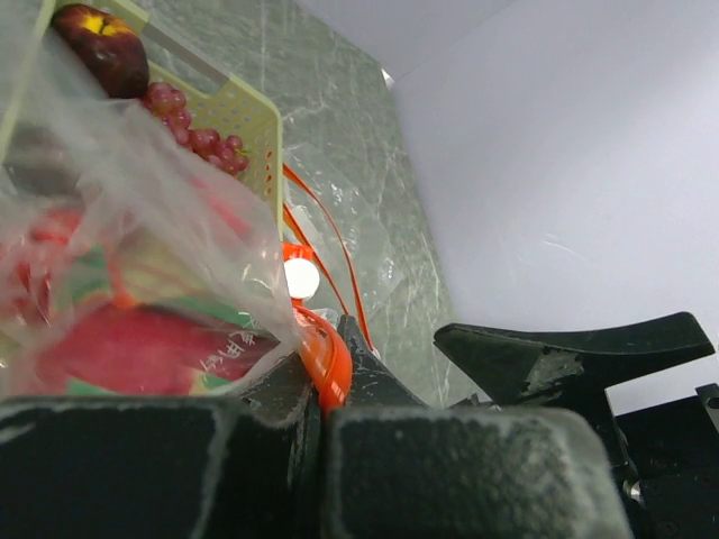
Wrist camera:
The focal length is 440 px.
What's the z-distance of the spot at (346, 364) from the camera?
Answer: roughly 3.9 in
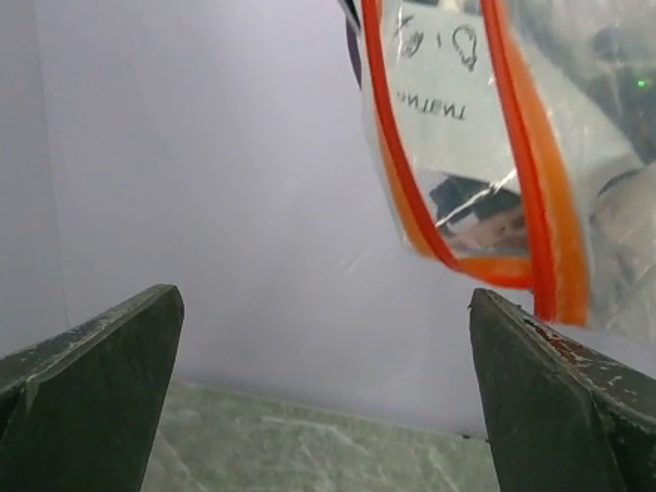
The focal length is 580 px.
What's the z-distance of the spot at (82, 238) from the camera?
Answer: roughly 34.9 in
